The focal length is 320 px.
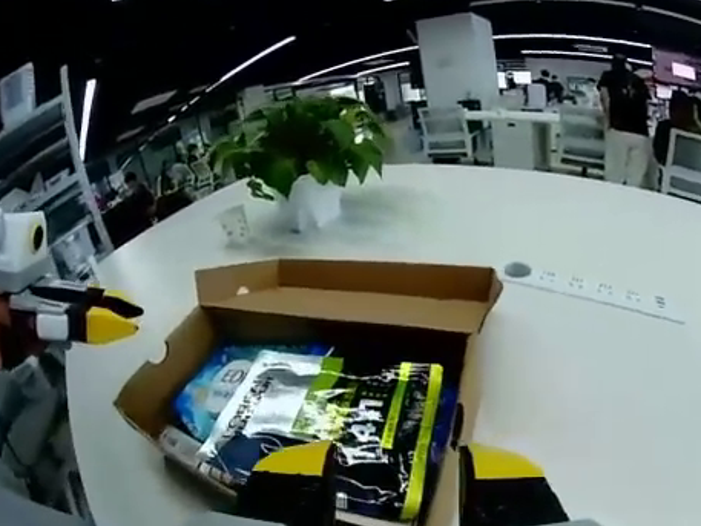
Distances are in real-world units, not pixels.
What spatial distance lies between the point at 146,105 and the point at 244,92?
191.9 cm

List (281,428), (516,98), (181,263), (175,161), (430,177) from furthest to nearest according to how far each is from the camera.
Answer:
1. (175,161)
2. (516,98)
3. (430,177)
4. (181,263)
5. (281,428)

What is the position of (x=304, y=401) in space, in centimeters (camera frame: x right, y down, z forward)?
(-3.5, 9.7, 21.6)

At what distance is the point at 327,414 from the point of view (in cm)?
20.0

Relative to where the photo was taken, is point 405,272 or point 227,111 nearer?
point 405,272

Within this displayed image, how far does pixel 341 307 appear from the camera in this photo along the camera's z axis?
1.004ft

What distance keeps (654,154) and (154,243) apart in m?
3.100

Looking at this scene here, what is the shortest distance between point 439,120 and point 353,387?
3.230 meters

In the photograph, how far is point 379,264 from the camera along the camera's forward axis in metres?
0.403

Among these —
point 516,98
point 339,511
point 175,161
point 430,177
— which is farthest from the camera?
point 175,161

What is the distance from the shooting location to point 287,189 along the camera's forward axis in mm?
551

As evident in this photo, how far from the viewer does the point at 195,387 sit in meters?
0.298

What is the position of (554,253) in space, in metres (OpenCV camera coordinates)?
(0.308, -0.020, 0.425)

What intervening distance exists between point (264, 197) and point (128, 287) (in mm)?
467

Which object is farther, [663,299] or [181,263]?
[181,263]

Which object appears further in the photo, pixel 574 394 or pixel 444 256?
pixel 444 256

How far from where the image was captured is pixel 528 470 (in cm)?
6.7

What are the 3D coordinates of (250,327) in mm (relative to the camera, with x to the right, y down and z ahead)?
(-102, 63, 313)

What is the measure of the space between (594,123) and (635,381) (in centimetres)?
291.7

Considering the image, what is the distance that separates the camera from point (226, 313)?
1.058 feet

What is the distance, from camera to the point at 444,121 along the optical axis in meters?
2.923

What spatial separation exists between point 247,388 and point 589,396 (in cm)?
29.5

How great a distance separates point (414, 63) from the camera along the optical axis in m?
4.852
